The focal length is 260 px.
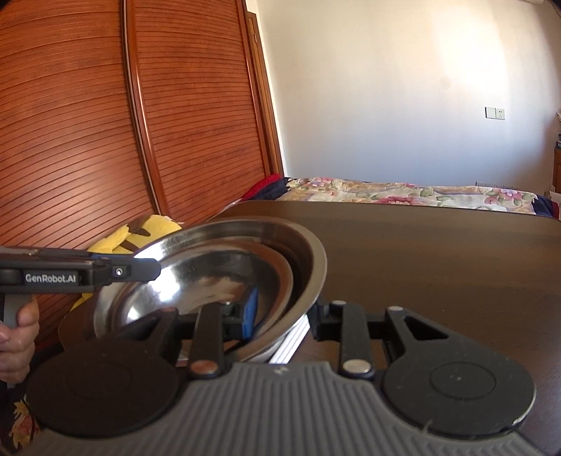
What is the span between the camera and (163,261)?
188 mm

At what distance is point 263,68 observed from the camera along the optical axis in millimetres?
2052

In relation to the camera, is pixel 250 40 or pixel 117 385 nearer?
pixel 117 385

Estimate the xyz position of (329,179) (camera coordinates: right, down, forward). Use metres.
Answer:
(0.288, -0.308, 1.543)

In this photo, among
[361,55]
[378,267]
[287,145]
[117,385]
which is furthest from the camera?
[287,145]

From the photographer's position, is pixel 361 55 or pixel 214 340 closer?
pixel 214 340

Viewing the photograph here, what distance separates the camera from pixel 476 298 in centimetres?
19.2

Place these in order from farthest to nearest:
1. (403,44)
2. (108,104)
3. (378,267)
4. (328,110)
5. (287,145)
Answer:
(287,145) → (328,110) → (403,44) → (108,104) → (378,267)

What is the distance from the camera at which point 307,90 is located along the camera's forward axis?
2.07 meters

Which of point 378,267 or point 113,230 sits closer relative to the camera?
point 378,267

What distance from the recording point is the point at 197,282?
0.622 ft

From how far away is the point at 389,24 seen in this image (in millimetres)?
1442

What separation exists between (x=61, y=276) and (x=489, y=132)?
7.490 feet

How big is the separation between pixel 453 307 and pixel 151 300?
256mm

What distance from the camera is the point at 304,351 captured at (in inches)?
7.37

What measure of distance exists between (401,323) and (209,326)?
0.06 meters

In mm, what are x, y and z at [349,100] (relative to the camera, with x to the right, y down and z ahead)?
(559, -1076, 1923)

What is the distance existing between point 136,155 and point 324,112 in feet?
5.65

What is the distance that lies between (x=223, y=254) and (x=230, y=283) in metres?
0.02

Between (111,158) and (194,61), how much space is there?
22.06 inches

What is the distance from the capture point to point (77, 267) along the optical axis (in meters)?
0.12

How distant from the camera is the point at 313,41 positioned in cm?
182.5

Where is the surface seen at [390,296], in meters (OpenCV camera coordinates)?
(0.104, 0.064, 0.229)
